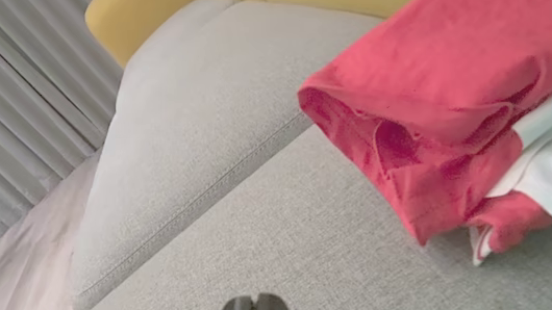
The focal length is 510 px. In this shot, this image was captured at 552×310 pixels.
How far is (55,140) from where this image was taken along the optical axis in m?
3.635

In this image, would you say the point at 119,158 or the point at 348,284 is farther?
the point at 119,158

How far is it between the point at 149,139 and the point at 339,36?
334mm

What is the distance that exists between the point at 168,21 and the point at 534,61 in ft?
8.401

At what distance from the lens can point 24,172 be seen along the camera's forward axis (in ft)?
11.941

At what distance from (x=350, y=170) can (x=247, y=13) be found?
38.40 inches

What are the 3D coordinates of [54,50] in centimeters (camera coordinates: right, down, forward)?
(-144.8, -67.4, 349.8)

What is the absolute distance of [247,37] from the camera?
978mm

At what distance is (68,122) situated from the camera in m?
3.622

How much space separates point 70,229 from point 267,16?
1815 millimetres

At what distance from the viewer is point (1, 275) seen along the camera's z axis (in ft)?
8.738

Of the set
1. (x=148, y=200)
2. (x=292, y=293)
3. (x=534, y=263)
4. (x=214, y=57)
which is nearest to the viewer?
(x=534, y=263)

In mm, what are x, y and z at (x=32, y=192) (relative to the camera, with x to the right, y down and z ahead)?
(-1775, 266, 3689)

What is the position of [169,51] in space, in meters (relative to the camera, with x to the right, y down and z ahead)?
(-0.330, -0.310, 1.666)

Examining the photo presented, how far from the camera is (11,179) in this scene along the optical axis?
3.630m

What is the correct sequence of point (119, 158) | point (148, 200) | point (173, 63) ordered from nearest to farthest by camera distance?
point (148, 200) < point (119, 158) < point (173, 63)

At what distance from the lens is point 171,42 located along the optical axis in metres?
1.870

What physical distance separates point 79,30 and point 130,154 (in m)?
2.970

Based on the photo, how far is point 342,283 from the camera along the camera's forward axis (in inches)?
9.18

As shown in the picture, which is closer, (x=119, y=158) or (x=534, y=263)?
(x=534, y=263)

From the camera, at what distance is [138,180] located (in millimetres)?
712

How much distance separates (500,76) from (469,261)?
6.9 centimetres

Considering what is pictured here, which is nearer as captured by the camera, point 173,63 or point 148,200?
point 148,200
